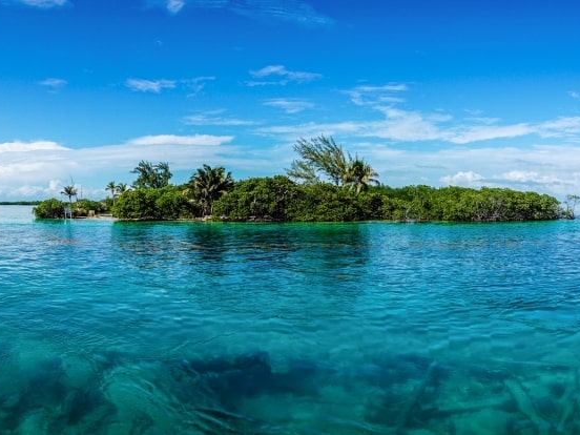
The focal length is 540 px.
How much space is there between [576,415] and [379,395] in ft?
9.13

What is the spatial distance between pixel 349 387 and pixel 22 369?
587 centimetres

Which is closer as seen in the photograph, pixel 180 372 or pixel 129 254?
pixel 180 372

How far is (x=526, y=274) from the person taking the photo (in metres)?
20.8

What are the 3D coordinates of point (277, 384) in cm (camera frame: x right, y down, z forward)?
(-19, 273, 884)

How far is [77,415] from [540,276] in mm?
17701

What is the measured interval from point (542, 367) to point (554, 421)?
7.87 ft

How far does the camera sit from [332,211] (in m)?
69.2

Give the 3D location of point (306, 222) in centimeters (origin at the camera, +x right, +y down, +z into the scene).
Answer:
(214, 60, 6822)

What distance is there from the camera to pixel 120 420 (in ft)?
24.9

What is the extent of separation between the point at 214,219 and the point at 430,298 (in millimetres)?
55944

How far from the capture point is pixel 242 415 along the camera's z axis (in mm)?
7596

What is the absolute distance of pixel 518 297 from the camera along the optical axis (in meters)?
16.1

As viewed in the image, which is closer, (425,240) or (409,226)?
(425,240)

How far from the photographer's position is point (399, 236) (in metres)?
42.3

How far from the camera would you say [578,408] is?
25.6 ft

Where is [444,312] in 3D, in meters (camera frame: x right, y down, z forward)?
(4.07, 2.49, 13.99)

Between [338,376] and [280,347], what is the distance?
6.69 ft

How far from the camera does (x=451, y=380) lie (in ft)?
29.3

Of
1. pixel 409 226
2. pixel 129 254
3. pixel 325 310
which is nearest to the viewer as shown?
pixel 325 310

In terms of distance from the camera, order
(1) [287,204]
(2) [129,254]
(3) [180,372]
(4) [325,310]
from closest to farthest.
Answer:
(3) [180,372] < (4) [325,310] < (2) [129,254] < (1) [287,204]

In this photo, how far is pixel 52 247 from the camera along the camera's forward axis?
34344 mm

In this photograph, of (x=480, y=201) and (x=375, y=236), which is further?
(x=480, y=201)
